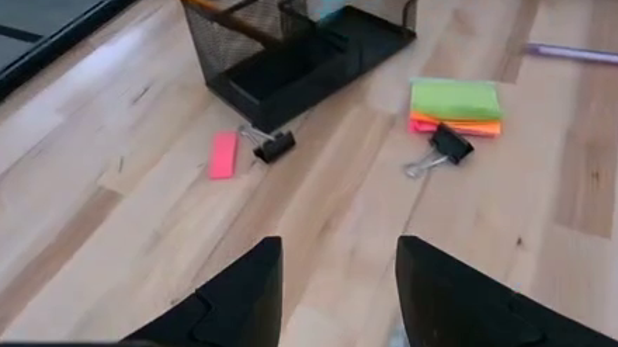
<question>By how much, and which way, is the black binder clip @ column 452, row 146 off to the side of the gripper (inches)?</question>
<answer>Right 4.5 inches.</answer>
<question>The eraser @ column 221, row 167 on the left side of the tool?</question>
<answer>Yep.</answer>
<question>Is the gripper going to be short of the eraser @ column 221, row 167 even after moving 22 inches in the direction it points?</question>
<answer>Nope.</answer>
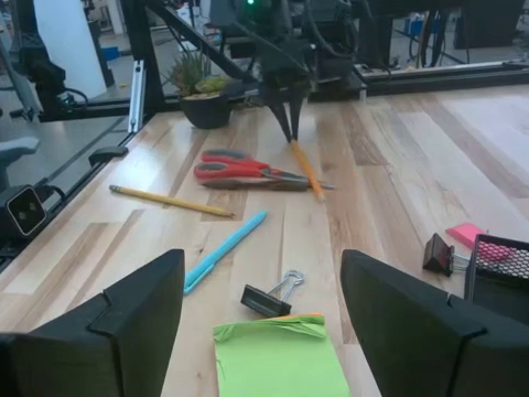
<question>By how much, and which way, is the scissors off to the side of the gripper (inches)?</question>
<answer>Left 0.4 inches.</answer>
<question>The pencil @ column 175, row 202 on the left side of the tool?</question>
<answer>Yep.</answer>
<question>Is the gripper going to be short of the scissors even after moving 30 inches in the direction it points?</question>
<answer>Nope.</answer>
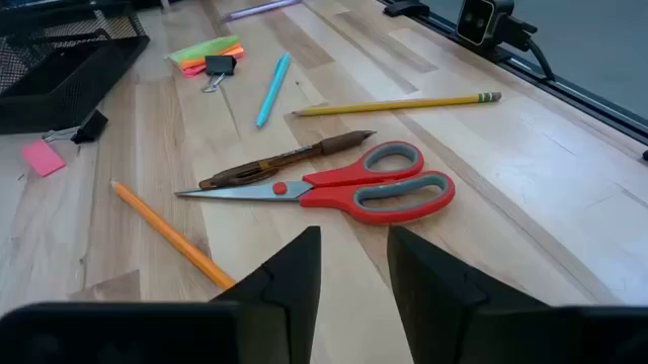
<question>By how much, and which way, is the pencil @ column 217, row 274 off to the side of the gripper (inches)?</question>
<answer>Left 2.9 inches.</answer>
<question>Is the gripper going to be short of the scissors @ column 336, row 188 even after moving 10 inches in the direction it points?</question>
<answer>Nope.</answer>
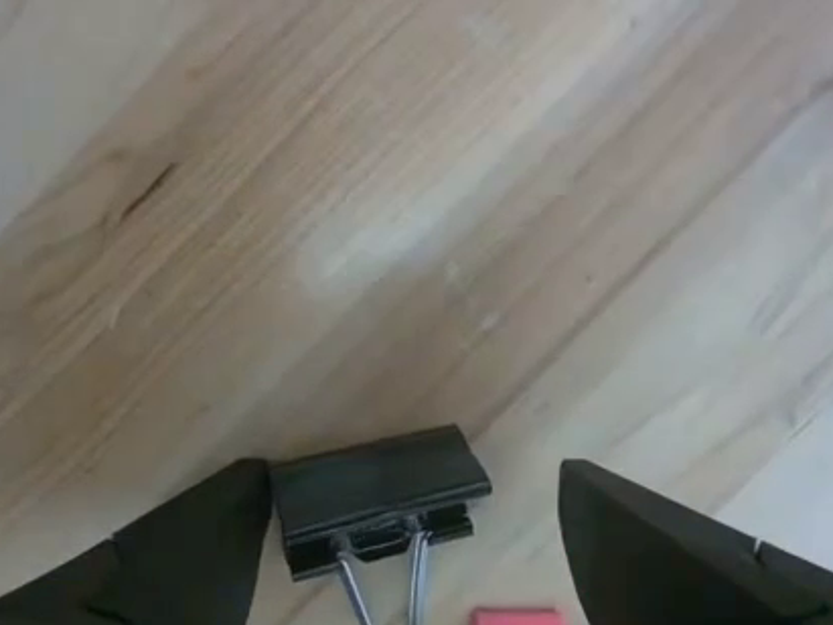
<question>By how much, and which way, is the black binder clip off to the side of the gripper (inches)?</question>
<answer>Left 0.3 inches.</answer>
